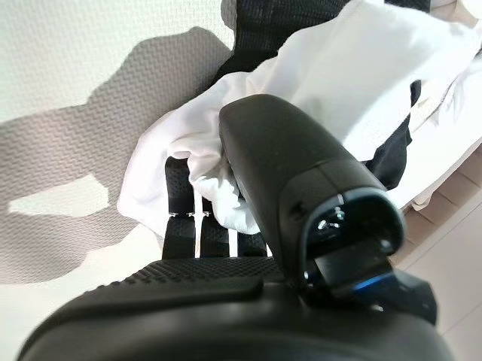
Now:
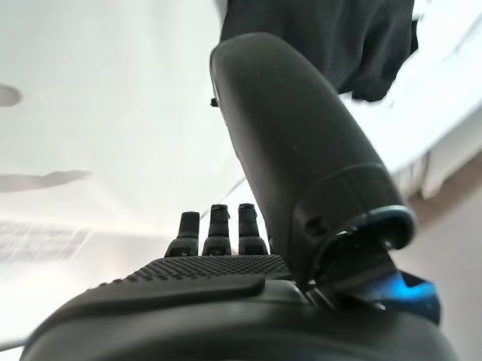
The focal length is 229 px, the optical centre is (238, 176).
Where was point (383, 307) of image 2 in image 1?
on the gripper
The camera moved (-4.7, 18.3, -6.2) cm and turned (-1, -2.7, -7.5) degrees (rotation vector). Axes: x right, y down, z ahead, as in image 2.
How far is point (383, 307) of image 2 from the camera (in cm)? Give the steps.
In image 1: it moves with the camera, so can't triangulate
Depth by eye ≈ 4.7 cm
